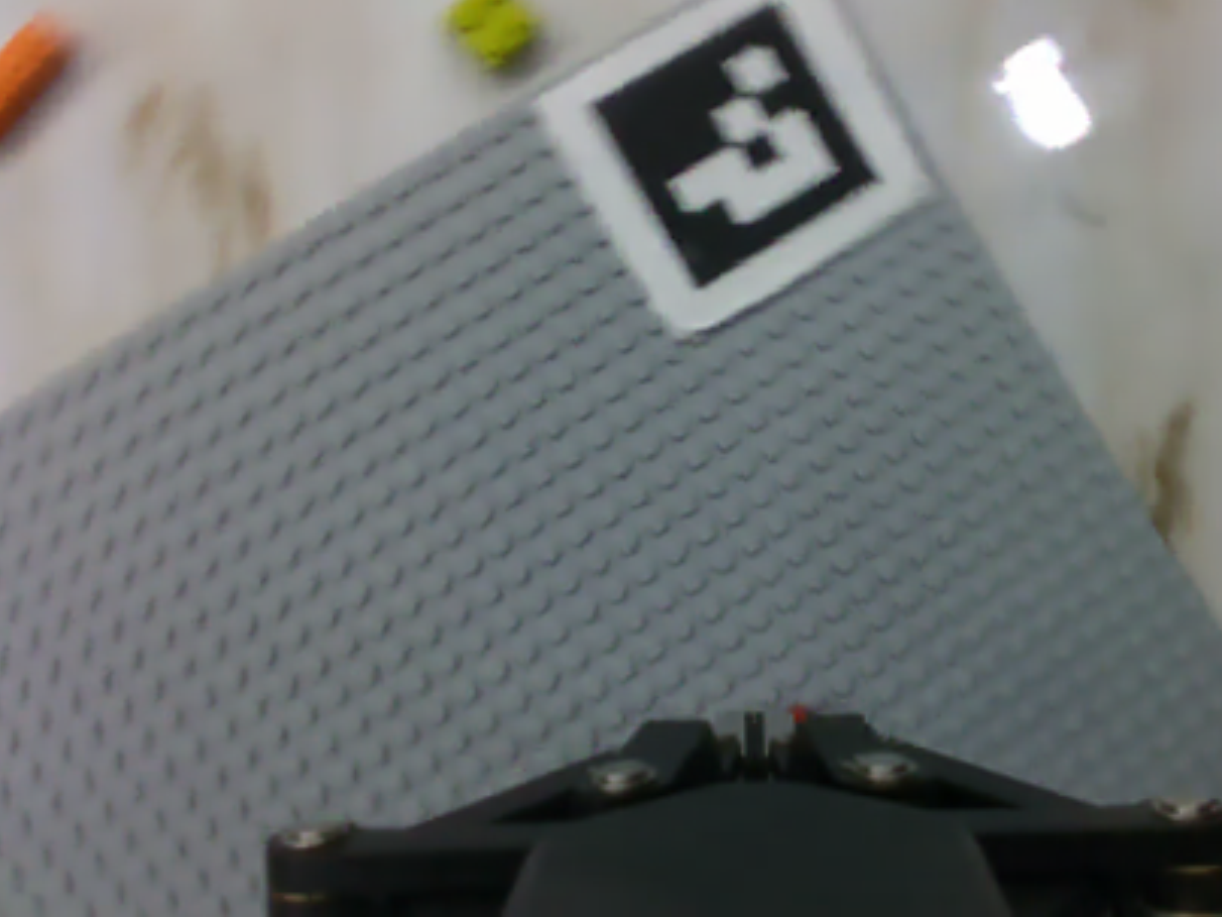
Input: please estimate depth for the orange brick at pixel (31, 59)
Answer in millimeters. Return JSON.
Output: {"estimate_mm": 294}
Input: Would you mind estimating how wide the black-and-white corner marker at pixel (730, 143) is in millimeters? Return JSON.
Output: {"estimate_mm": 72}
